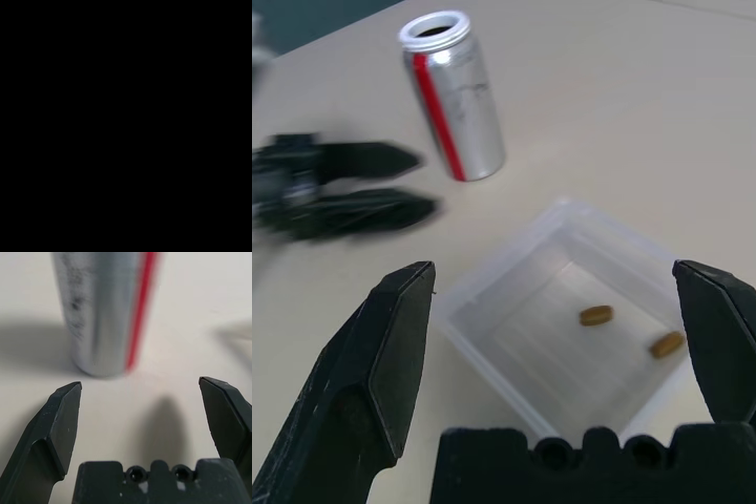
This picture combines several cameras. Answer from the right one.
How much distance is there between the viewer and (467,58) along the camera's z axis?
303 millimetres

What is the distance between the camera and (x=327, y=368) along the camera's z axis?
0.08m

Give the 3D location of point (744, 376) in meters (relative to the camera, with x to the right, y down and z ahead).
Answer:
(0.049, 0.025, 0.082)

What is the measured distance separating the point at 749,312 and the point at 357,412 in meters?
0.08

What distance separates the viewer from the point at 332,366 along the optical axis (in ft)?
0.26

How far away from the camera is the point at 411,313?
0.330ft

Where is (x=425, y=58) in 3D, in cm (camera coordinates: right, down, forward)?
(-5.5, -13.7, 29.5)

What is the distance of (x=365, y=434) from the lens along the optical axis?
0.08 m

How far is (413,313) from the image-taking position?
0.336 feet

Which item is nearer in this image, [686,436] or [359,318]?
[686,436]

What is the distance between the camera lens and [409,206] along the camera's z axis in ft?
1.05

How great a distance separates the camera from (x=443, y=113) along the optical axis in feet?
1.07

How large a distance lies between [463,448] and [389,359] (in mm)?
30

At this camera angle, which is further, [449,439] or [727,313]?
[727,313]

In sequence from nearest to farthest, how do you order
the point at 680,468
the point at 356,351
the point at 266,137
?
the point at 680,468 < the point at 356,351 < the point at 266,137

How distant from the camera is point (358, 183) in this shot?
383 millimetres

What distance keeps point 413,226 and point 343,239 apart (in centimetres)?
6.0

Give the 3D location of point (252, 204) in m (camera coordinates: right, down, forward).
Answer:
(-0.182, -0.035, 0.305)

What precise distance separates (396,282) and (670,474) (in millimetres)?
73

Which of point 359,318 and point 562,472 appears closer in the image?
point 562,472

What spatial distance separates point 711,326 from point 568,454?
5.6 cm

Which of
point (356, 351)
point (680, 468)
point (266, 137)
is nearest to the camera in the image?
point (680, 468)
